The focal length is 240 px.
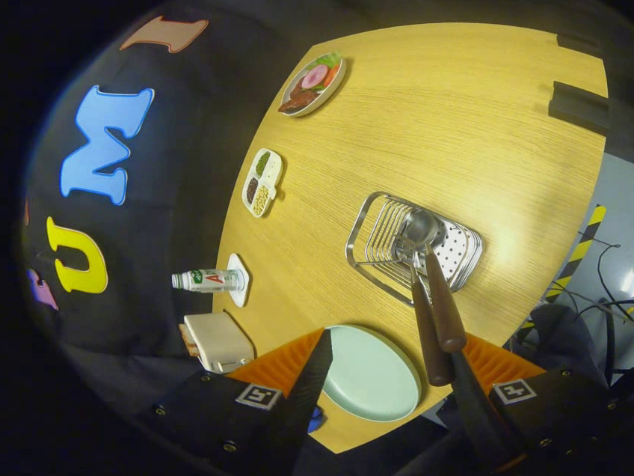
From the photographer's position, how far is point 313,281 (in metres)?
0.415

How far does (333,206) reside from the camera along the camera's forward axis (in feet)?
1.301

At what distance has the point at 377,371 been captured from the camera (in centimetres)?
28.7

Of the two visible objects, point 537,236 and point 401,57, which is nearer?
point 537,236

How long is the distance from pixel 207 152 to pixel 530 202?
2.566 feet

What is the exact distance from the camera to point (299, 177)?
488mm

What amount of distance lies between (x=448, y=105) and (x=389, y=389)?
46.0 centimetres

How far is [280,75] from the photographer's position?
25.38 inches

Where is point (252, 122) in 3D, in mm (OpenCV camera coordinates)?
(-234, -413, 693)

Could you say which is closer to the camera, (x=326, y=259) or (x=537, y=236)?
(x=537, y=236)

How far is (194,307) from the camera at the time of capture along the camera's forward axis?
2.794 ft

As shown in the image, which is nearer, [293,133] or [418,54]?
[418,54]

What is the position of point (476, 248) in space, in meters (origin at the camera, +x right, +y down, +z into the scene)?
(0.156, 0.012, 0.205)

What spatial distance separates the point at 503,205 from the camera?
0.194 metres

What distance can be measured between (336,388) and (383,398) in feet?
0.301

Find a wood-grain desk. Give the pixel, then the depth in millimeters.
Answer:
[424,130], 282 millimeters

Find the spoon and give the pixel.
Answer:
(422,229)

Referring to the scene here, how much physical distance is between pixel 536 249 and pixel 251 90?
33.00 inches

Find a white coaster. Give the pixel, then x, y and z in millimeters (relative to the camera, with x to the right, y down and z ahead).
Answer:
(238, 298), at (-225, 183, 634)

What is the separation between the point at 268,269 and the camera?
21.14 inches
